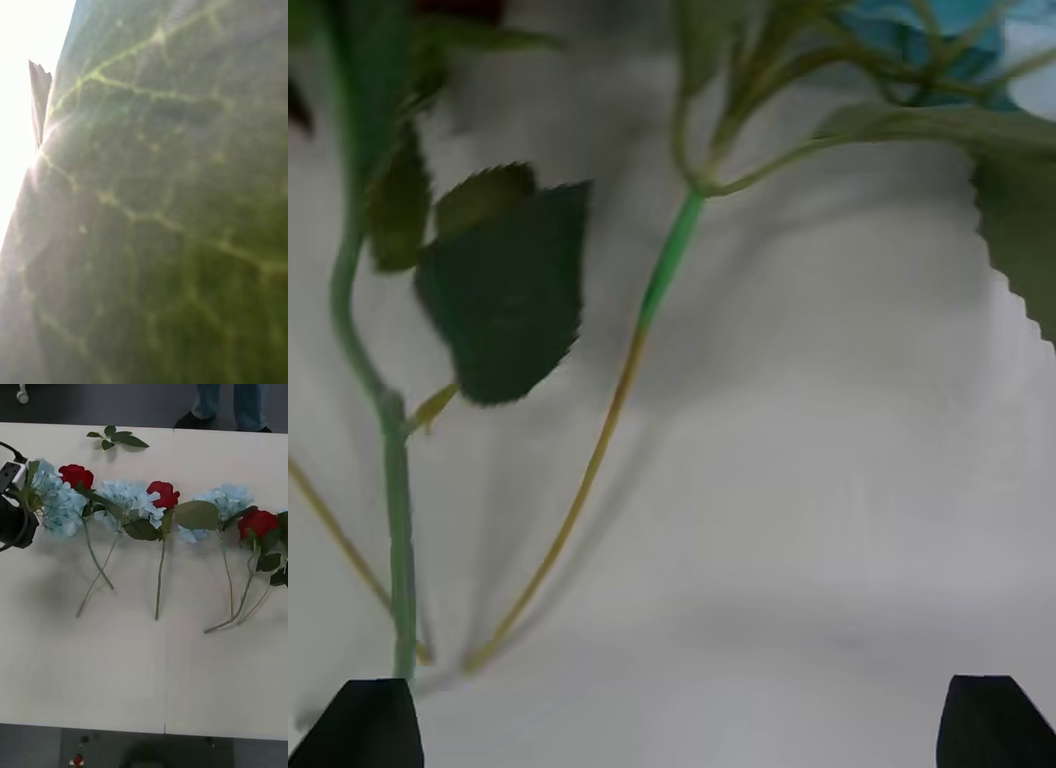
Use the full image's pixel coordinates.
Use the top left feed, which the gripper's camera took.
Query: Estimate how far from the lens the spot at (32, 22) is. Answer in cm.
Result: The camera is 19.3 centimeters from the spot at (32, 22).
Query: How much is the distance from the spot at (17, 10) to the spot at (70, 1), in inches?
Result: It's about 1.8 inches.
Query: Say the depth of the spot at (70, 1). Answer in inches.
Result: Close to 7.6 inches.
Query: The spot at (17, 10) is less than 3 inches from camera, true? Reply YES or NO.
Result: NO.
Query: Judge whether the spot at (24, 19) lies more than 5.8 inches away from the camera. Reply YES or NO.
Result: YES.
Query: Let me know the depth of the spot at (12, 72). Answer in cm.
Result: Maybe 19.5 centimeters.
